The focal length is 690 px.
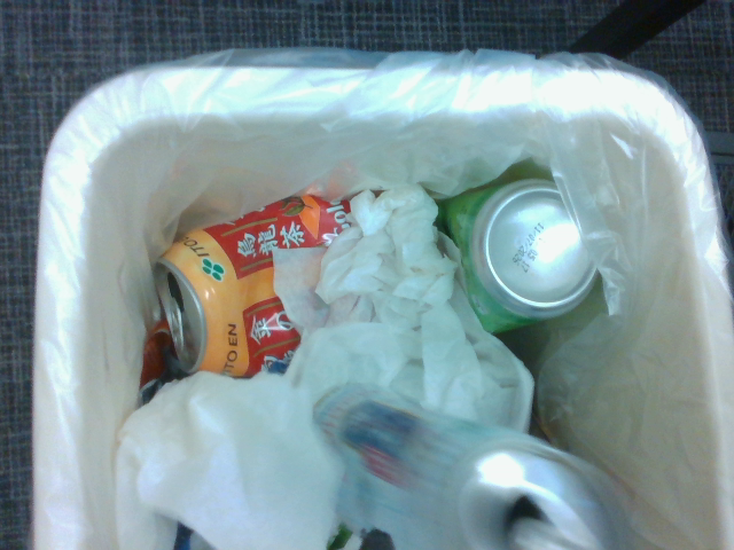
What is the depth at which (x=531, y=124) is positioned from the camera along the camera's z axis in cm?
28.8

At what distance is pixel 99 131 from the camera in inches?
9.67

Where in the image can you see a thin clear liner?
(344, 93)

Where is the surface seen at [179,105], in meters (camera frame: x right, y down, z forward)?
(-0.070, -0.060, 0.259)

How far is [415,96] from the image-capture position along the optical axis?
10.86 inches

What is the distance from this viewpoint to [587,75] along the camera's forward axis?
0.28 metres

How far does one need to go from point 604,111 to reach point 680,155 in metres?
0.03

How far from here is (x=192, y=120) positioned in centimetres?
26.3

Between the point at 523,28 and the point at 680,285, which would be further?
the point at 523,28

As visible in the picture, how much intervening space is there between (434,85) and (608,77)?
69mm

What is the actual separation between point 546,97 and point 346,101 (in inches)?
3.15

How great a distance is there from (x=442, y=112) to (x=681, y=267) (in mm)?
114

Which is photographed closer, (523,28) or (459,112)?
(459,112)

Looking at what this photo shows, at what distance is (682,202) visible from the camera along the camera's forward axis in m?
0.28

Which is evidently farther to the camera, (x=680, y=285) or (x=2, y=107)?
(x=2, y=107)

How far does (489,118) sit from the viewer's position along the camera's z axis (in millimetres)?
283

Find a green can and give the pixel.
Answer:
(532, 248)

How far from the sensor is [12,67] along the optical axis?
1.759 feet

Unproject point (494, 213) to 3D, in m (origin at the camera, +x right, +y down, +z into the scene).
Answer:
(0.058, -0.025, 0.321)
